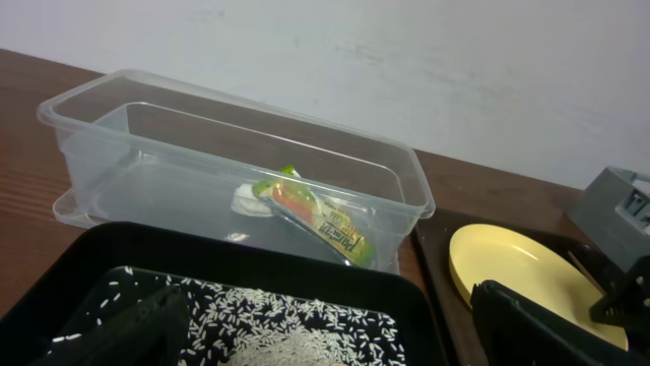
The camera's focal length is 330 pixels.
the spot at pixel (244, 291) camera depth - 27.5cm
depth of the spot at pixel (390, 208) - 26.0cm
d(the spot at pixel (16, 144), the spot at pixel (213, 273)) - 28.4cm
